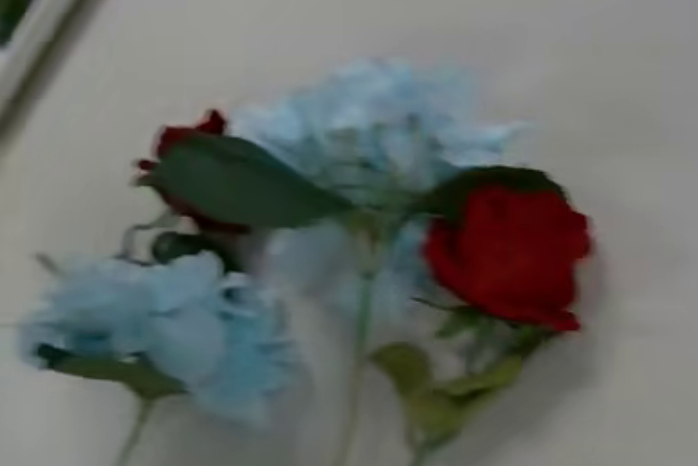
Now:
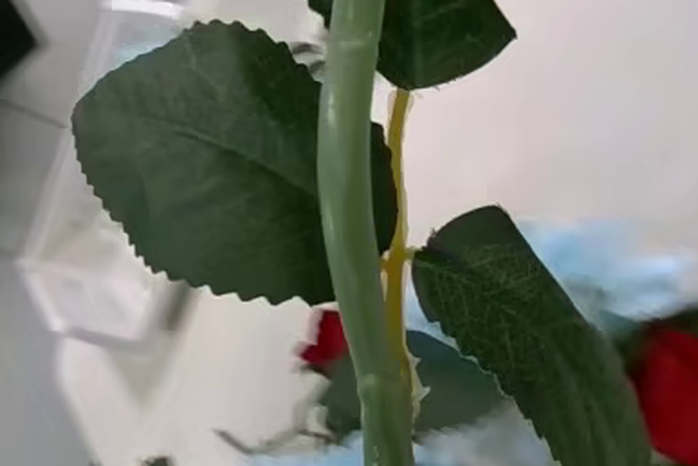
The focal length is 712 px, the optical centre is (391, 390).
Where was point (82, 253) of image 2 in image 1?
out of view
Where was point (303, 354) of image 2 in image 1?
[142, 165]
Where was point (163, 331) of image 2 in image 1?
out of view
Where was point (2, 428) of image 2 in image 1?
out of view
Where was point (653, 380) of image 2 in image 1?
[466, 225]
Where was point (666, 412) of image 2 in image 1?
[470, 254]
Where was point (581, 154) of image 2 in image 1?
[449, 33]
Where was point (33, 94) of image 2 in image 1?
out of view
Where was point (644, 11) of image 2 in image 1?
out of view
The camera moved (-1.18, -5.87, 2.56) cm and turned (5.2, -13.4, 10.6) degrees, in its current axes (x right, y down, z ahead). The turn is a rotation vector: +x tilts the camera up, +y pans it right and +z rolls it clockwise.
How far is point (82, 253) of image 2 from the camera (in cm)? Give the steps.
In image 1: out of view, so can't triangulate
Estimated depth ≈ 98.3 cm
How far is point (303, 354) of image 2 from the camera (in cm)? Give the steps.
In image 1: (142, 165)
Lens distortion: small
With the camera's turn undone = (142, 165) rotated by (-5.2, 13.4, -10.6) degrees = (292, 275)
Shift in y = 275 - 354 = -79 px
Pixels from centre = 275 - 390 = -115 px
Depth = (focal length × move down - pixels from centre × move ahead) / shift = (712 × (-5.87) - (-115) × 2.56) / (-79) = (-4179.44 - (-294.4)) / (-79) = -3885.04 / (-79) = 49.2 cm
